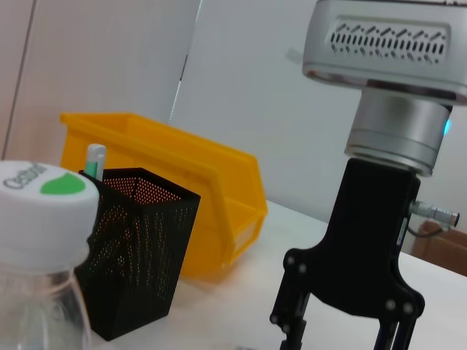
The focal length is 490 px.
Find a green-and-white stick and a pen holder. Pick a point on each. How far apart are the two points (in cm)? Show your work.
Green-and-white stick: at (95, 160), depth ≈ 38.6 cm
Pen holder: at (137, 245), depth ≈ 35.6 cm
Offset across the image ≈ 7.2 cm
Depth offset = 38.6 − 35.6 = 3.0 cm
Total distance = √(offset across the image² + depth offset²) = √(7.2² + 3.0²) = 7.8 cm
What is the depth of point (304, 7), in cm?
87.8
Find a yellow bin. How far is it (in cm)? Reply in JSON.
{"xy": [198, 172], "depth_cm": 47.1}
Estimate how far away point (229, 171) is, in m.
0.600
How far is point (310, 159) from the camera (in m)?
0.904
